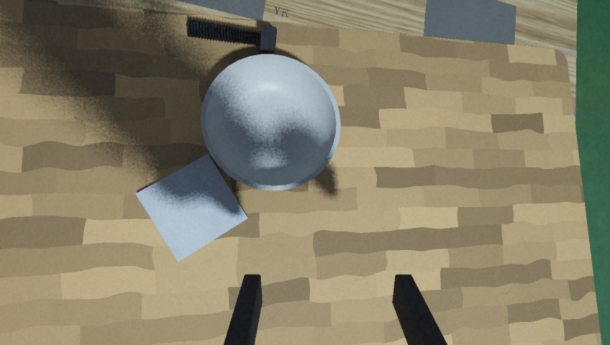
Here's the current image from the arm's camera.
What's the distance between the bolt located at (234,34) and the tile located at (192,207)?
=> About 4.7 in.
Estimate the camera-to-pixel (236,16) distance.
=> About 8.7 in.
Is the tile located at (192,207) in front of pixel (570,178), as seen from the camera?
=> Yep.
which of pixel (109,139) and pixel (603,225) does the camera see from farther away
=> Pixel (603,225).
